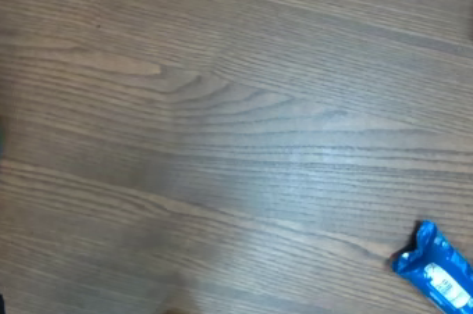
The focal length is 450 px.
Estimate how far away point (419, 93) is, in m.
0.453
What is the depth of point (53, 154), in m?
0.432
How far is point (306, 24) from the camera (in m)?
0.453
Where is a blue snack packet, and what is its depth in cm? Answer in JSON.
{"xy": [436, 267], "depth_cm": 41.6}
